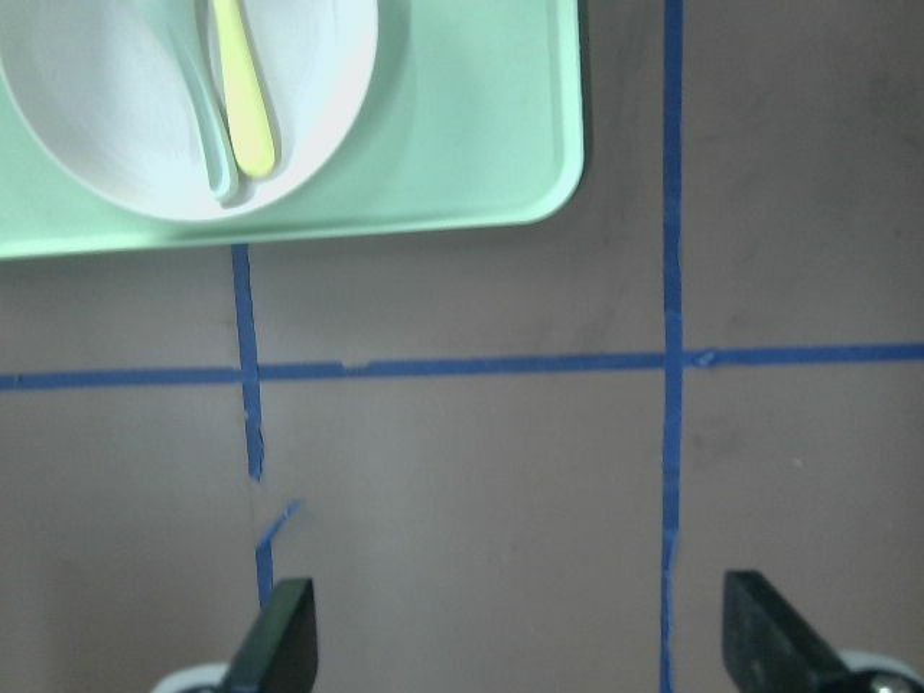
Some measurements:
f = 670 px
Given the gripper's current pointing direction, how far ahead of the fingertips is the plate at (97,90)? Report lengths in m.

0.218 meters

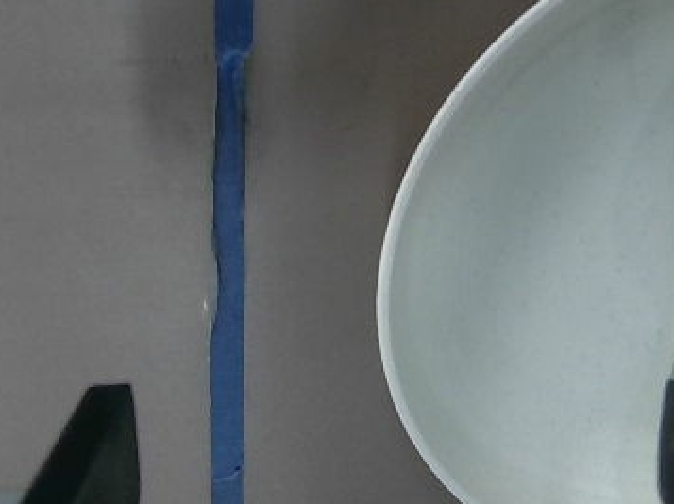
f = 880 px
Given the gripper's current pointing direction, how far ahead of the fingertips is the plate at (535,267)? Report lengths in m.

0.096 meters

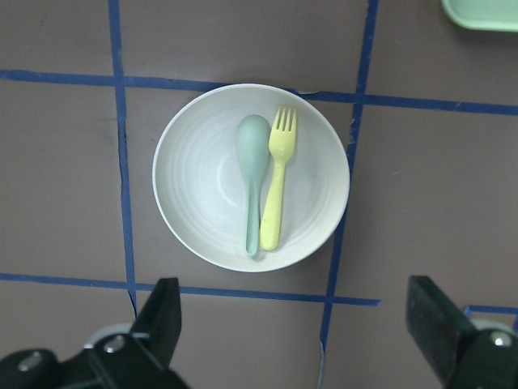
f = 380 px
Given the gripper's current pointing direction, how far ahead of the fingertips is the plate at (198,186)? Report lengths in m.

0.250 meters

